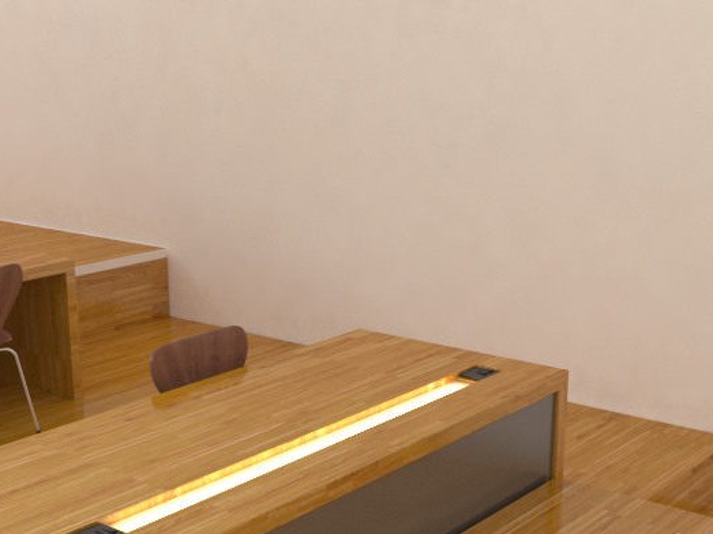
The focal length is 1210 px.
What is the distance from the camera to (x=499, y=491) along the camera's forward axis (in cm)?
327

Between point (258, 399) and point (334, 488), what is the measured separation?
0.60 meters

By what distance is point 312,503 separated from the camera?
259 centimetres

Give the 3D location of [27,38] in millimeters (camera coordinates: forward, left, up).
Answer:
(6918, 1855, 1283)

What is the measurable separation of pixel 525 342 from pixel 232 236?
1.74 metres

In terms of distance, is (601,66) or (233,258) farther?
(233,258)

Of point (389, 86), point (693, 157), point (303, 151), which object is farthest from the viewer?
point (303, 151)

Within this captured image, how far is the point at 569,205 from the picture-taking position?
16.3ft

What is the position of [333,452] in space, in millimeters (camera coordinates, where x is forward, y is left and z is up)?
(2802, 54, -435)

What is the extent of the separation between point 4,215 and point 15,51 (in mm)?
999

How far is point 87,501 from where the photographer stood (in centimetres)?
251

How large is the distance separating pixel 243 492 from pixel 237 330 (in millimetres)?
1087

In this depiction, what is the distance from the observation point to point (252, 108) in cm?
596

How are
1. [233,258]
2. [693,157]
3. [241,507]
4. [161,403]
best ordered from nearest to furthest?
[241,507] → [161,403] → [693,157] → [233,258]

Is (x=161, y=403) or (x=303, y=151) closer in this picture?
(x=161, y=403)

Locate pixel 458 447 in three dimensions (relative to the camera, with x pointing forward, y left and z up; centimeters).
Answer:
(307, -26, -46)

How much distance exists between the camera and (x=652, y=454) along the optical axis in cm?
450

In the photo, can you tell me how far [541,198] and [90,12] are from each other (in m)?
2.86

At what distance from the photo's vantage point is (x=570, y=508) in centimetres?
326

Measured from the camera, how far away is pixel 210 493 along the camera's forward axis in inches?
103

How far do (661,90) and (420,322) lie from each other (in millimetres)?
1530

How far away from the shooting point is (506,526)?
315cm
